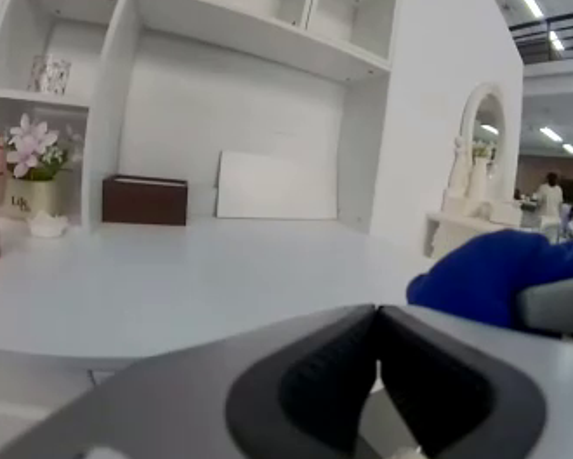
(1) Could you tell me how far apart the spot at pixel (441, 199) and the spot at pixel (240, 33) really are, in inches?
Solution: 46.9 inches.
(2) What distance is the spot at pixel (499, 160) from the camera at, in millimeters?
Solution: 1323 millimeters.
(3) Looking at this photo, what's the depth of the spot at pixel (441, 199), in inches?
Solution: 47.2 inches.
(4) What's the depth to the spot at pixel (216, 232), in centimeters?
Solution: 66.5 centimeters.
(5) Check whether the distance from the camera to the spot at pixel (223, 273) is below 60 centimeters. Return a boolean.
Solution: True
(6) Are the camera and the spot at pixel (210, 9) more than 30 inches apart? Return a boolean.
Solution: False
